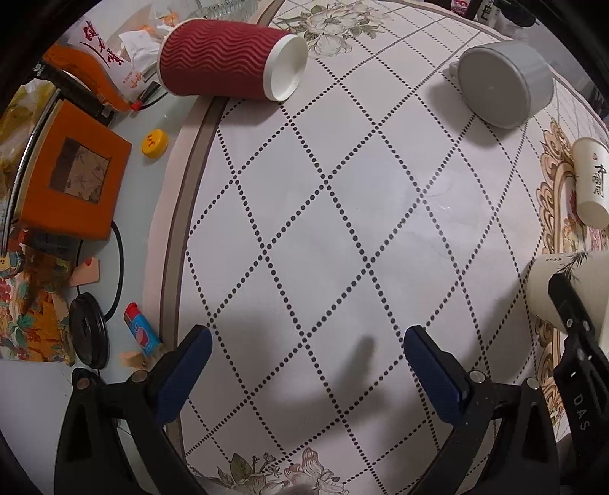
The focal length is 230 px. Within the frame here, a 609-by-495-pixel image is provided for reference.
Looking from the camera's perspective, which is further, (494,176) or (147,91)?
(147,91)

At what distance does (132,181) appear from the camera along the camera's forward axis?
0.613ft

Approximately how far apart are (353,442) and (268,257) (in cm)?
15.2

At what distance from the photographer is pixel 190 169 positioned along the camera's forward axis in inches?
6.69

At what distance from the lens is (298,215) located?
15.4 centimetres

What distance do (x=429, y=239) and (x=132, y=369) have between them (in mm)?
284

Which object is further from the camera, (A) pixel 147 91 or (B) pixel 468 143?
(A) pixel 147 91

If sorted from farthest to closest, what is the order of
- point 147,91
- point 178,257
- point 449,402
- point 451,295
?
point 147,91, point 178,257, point 451,295, point 449,402

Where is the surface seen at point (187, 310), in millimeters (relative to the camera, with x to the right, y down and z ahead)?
(-90, 39, 158)

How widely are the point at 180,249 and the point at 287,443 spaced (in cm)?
17.2

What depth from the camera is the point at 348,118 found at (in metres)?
0.158

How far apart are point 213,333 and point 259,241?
0.075 m

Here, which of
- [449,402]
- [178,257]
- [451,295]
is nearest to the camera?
[449,402]

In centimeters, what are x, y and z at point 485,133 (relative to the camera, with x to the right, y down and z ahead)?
(16.3, -11.3, 14.2)

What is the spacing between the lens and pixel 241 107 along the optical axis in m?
0.171

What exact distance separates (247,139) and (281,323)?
0.142 m

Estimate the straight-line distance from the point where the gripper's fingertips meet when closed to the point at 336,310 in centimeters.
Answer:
2.4

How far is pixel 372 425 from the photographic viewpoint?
0.433ft

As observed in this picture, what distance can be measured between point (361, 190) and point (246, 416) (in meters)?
0.185

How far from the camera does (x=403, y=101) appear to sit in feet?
0.510

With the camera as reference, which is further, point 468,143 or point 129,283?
point 129,283

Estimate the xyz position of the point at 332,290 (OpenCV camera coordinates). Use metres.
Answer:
(0.016, 0.020, 0.146)

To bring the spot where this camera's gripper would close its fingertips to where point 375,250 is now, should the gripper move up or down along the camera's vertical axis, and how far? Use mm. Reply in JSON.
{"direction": "up", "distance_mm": 40}

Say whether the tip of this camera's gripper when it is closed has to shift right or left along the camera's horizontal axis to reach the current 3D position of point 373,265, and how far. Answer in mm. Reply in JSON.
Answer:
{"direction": "right", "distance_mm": 43}

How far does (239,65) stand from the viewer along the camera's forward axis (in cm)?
11.7

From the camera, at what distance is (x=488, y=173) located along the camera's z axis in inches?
5.48

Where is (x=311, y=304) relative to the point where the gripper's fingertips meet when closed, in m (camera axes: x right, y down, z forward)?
(0.003, -0.005, 0.017)
